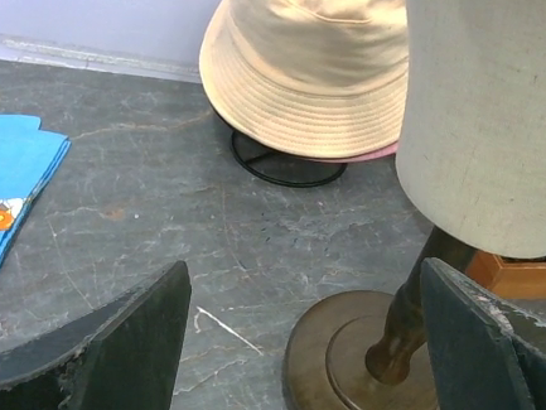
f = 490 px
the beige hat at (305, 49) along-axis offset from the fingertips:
11.7 inches
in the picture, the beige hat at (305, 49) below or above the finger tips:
above
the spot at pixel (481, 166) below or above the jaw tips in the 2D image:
above
